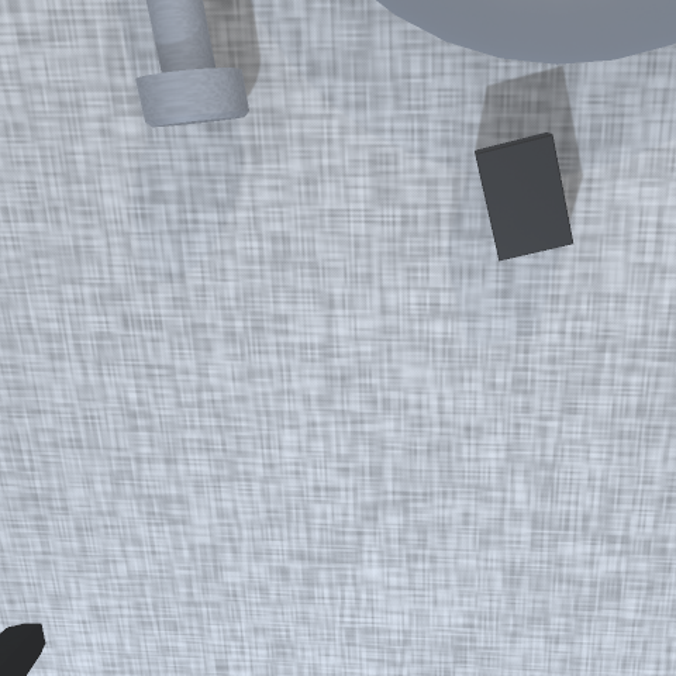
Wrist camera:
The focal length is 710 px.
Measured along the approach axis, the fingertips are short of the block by 137 mm.
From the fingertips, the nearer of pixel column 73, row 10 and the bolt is the bolt.
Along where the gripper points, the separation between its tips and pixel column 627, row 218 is 155 mm.
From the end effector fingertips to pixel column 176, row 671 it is 251 mm.
